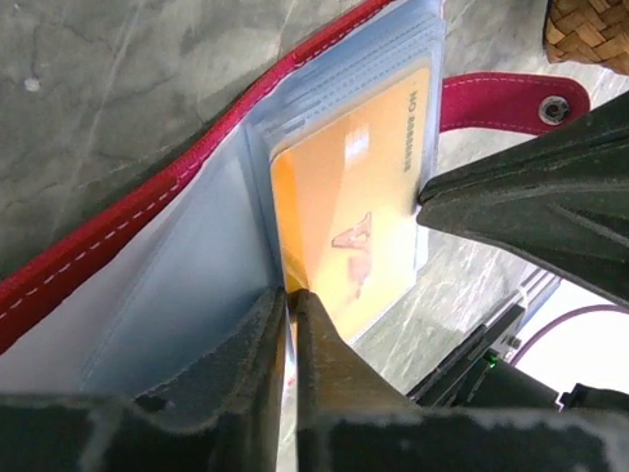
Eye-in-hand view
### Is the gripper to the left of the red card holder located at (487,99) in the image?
Yes.

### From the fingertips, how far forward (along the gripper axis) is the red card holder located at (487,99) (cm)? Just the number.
7

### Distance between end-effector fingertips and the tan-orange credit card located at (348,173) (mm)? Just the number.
38

